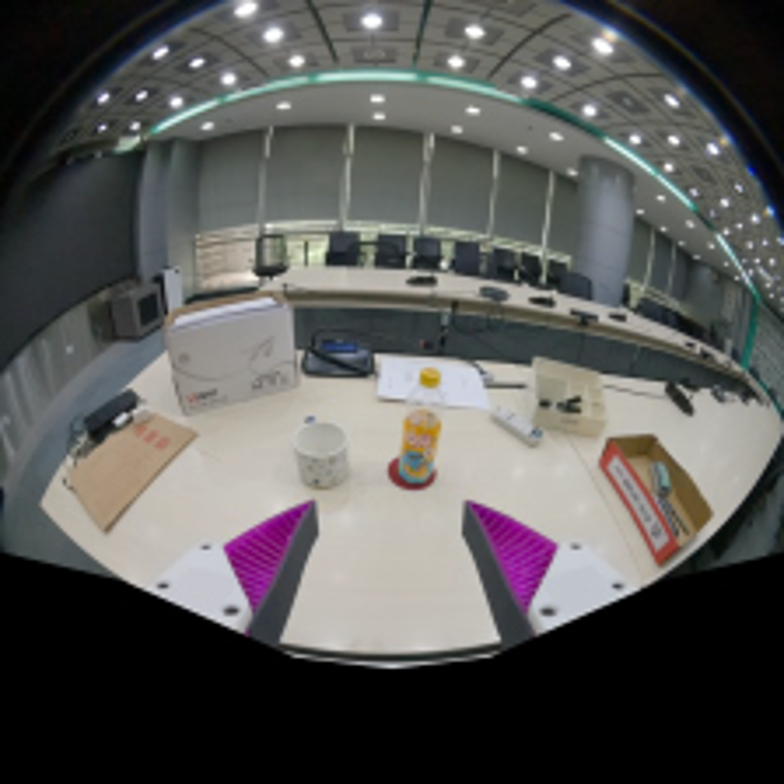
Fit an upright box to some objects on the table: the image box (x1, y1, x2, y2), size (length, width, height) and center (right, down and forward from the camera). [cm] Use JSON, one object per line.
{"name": "white mug", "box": [294, 424, 350, 490], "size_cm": [10.0, 9.0, 8.1], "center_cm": [-12.4, 11.5, 52.0]}

